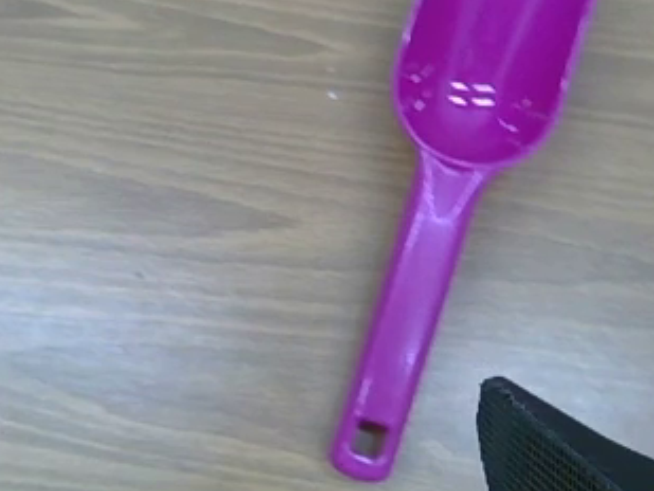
Looking at this photo, what's the depth of the point at (246, 326)?
A. 25 in
B. 12 in
C. 6 in

B

What is the depth value of the point at (15, 422)?
A. 54 in
B. 25 in
C. 12 in

C

How much distance lies between the point at (274, 193) and the point at (20, 134), point to point?
A. 9 in
B. 4 in

B

Find out if the point at (75, 225) is farther than 5 in from the camera
A. No
B. Yes

B

